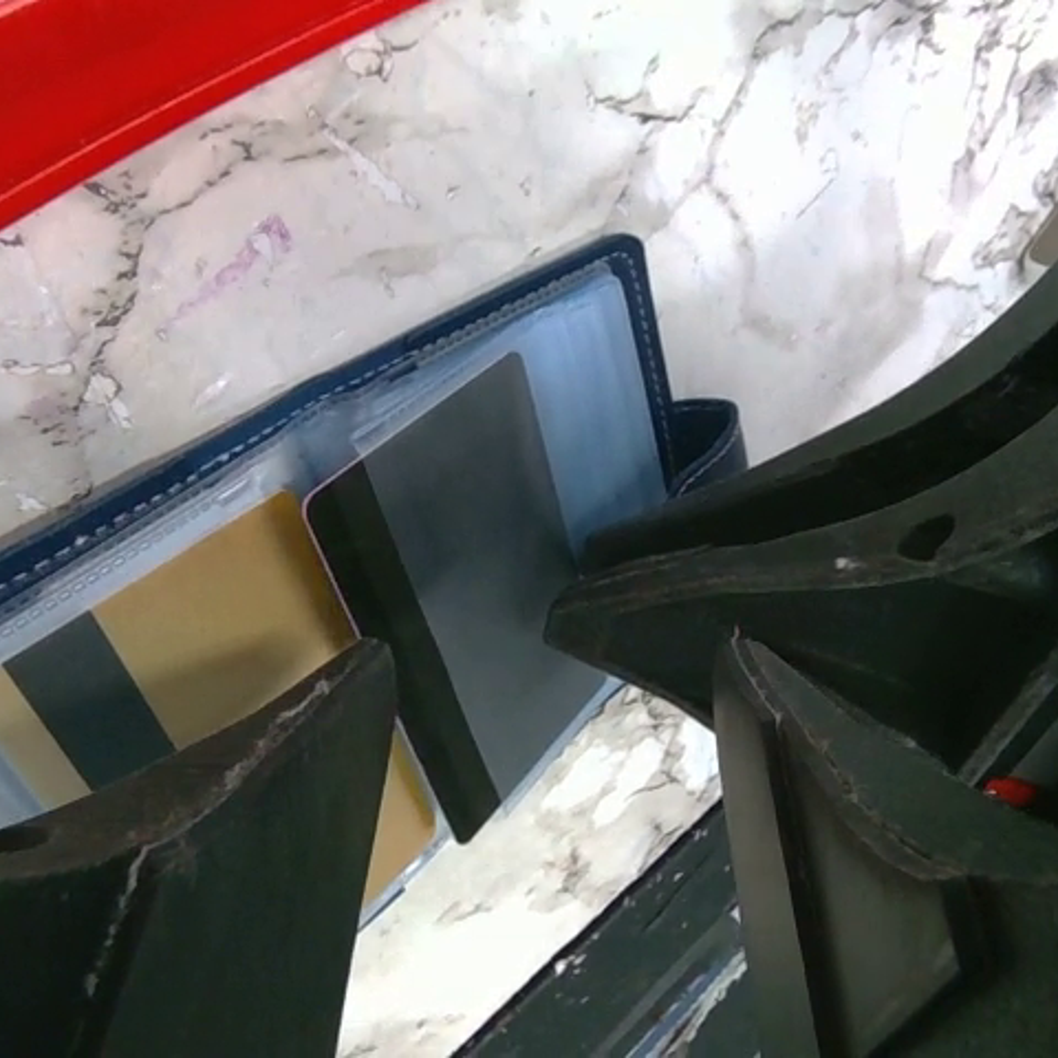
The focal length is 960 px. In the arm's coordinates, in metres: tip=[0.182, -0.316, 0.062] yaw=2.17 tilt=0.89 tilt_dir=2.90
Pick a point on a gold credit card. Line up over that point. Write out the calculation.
Gold credit card: at (208, 638)
Where the gripper would land: (426, 596)
Offset right in the picture ~ -0.039 m
Offset up in the picture ~ 0.003 m
Picture right, in the arm's axes = (cos(yaw), sin(yaw)) = (cos(2.17), sin(2.17)) = (-0.564, 0.826)
Picture up, in the arm's axes = (-sin(yaw), cos(yaw)) = (-0.826, -0.564)
Move = offset right * picture right + offset up * picture up = -0.039 * (-0.564, 0.826) + 0.003 * (-0.826, -0.564) = (0.020, -0.034) m
New position = tip + move = (0.182, -0.316) + (0.020, -0.034) = (0.202, -0.350) m
Length of the move = sqrt(0.020**2 + (-0.034)**2) = 0.039 m
Lined up before the move (within 0.02 m)? 0.039 >= 0.02, so no
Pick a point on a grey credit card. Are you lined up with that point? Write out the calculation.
Grey credit card: at (435, 519)
Where the gripper would land: (426, 596)
Offset right in the picture ~ 0.003 m
Offset up in the picture ~ 0.015 m
Picture right, in the arm's axes = (cos(yaw), sin(yaw)) = (cos(2.17), sin(2.17)) = (-0.564, 0.826)
Picture up, in the arm's axes = (-sin(yaw), cos(yaw)) = (-0.826, -0.564)
Move = offset right * picture right + offset up * picture up = 0.003 * (-0.564, 0.826) + 0.015 * (-0.826, -0.564) = (-0.014, -0.006) m
New position = tip + move = (0.182, -0.316) + (-0.014, -0.006) = (0.168, -0.322) m
Length of the move = sqrt((-0.014)**2 + (-0.006)**2) = 0.015 m
Lined up (within 0.02 m)? 0.015 < 0.02, so yes
